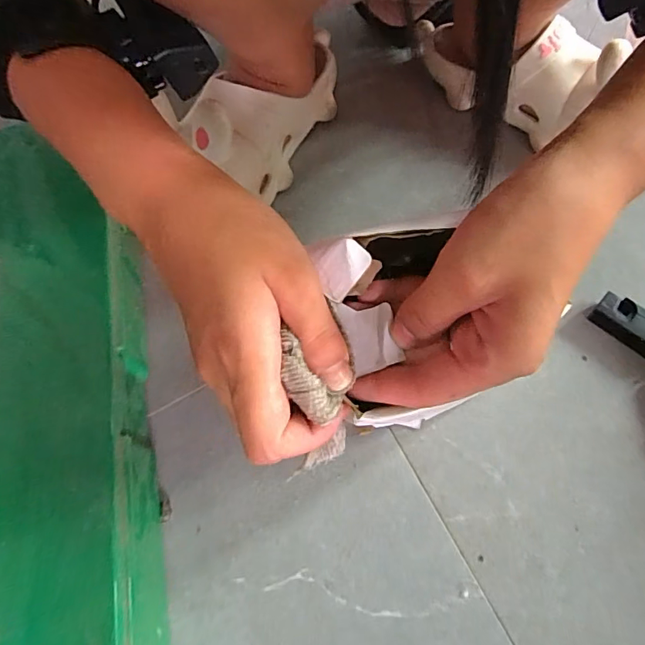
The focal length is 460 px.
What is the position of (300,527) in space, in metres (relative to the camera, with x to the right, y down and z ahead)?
(-0.010, 0.121, 0.296)

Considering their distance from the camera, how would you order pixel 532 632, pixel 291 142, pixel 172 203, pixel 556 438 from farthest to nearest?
pixel 291 142, pixel 556 438, pixel 532 632, pixel 172 203

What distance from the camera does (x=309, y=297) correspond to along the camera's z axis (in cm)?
20.0

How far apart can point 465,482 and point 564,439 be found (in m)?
0.070

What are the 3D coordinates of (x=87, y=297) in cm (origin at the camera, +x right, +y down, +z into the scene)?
(-15.0, -2.0, 32.9)

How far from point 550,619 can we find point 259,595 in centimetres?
16.2

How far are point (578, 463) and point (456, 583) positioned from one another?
10.2 cm

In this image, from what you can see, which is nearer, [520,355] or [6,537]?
[520,355]

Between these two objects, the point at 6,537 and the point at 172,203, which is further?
the point at 6,537

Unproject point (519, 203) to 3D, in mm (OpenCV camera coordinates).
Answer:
(73, -44, 156)

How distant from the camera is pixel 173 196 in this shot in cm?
20.8

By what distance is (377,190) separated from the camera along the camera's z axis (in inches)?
15.55

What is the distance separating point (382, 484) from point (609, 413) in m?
0.154

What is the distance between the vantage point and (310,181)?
400mm

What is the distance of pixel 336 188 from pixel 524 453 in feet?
0.855

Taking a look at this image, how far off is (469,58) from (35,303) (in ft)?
1.329

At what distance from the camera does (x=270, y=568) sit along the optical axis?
29.0cm

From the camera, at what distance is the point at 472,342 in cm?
18.2

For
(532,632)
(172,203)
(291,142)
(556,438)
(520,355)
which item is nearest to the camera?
(520,355)

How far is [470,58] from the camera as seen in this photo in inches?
15.35

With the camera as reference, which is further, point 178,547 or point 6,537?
point 178,547

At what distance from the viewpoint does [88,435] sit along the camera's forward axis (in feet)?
0.951

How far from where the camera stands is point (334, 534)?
0.952 feet
